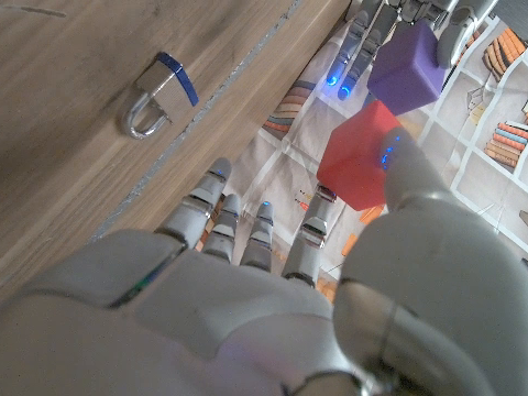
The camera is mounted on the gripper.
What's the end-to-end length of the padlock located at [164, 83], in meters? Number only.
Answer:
0.066
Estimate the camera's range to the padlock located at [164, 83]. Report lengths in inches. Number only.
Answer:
8.6
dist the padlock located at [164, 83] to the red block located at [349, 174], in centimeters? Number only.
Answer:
18.5
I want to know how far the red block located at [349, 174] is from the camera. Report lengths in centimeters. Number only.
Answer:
13.5
